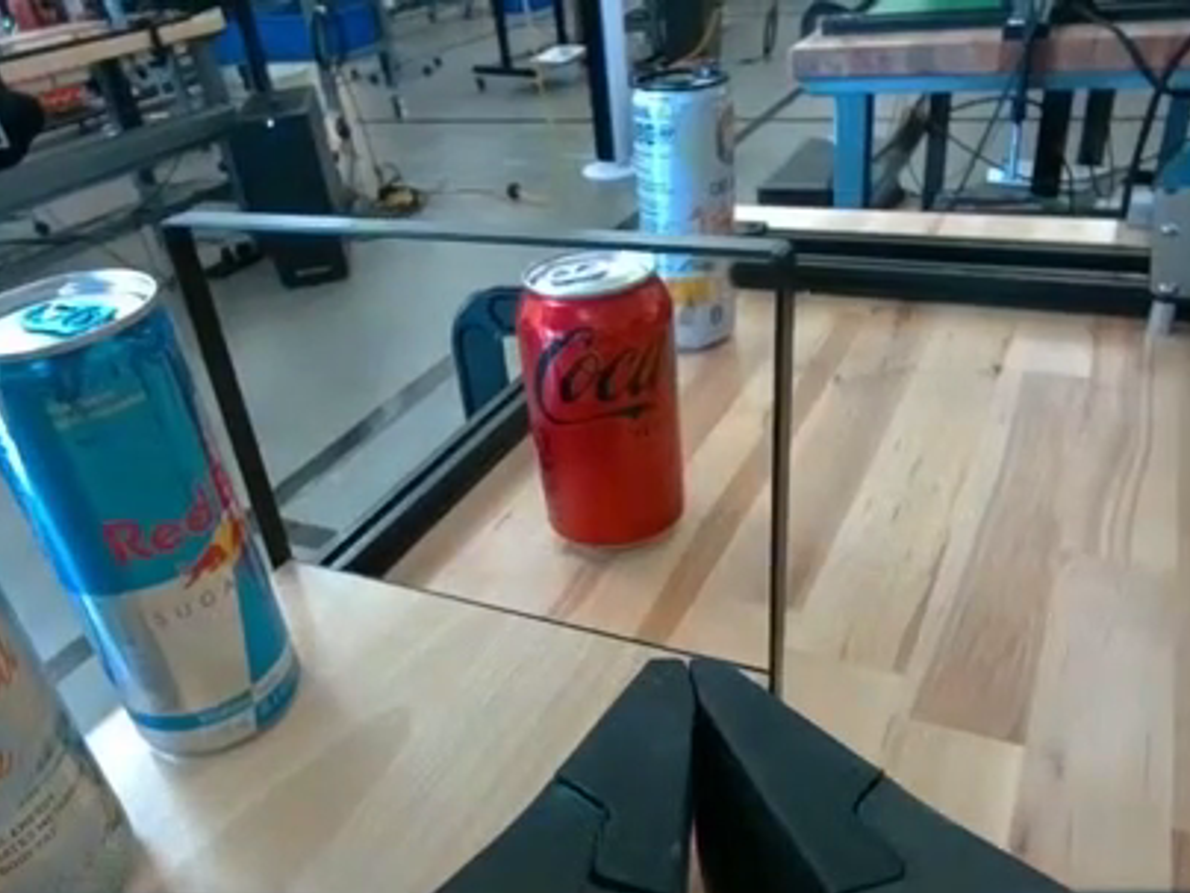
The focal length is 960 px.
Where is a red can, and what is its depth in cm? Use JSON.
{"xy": [593, 307], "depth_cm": 37.3}
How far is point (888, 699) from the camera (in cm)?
34.4
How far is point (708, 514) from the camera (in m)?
0.454
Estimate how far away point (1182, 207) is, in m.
0.649
